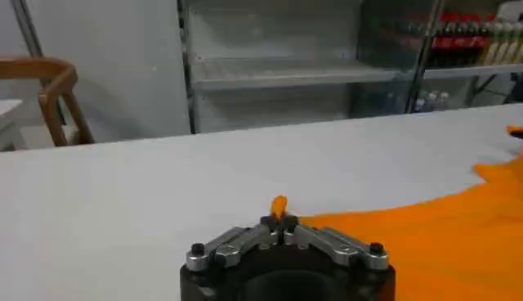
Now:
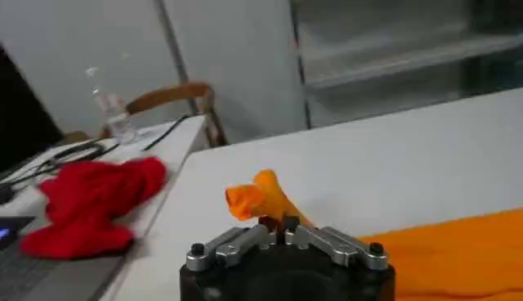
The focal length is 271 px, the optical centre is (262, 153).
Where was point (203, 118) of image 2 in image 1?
[13, 102]
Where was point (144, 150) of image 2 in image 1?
out of view
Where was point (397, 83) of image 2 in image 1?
[291, 97]
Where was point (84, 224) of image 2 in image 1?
out of view
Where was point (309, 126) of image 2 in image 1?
[191, 132]
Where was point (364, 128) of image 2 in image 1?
[237, 143]
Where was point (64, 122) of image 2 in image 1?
out of view
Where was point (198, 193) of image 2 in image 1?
out of view
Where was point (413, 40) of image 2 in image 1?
[308, 58]
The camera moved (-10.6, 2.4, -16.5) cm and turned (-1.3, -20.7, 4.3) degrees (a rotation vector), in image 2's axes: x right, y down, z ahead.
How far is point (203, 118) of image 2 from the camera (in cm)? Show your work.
Same point in image 1: (13, 102)
Lens distortion: small
With the camera's turn undone = (13, 102) rotated by (1.3, 20.7, -4.3) degrees = (150, 119)
Disparity in x = 150 - 203 = -53 px
Pixels from centre = 150 - 262 = -112 px
Depth = (focal length × move right - pixels from centre × move ahead) / disparity = (271 × (-10.6) - (-112) × (-16.5)) / (-53) = (-2872.6 - 1848) / (-53) = -4720.6 / (-53) = 89.1 cm
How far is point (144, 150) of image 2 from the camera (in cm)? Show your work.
Same point in image 1: out of view, so can't triangulate
Estimated depth ≈ 73.5 cm
